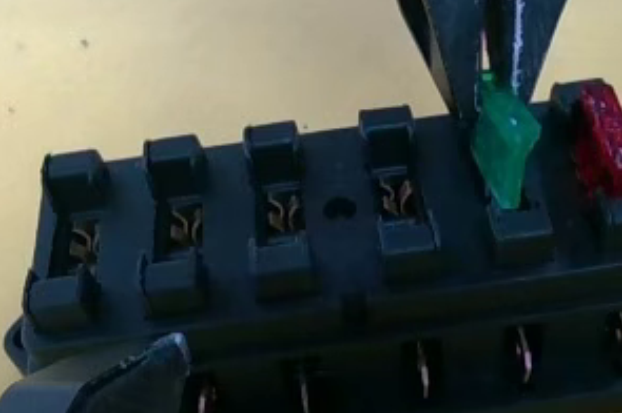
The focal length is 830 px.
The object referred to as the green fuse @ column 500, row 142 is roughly 0.6 inches long.
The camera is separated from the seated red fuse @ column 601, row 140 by 4.4 inches.
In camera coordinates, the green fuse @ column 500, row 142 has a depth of 4.2 inches.
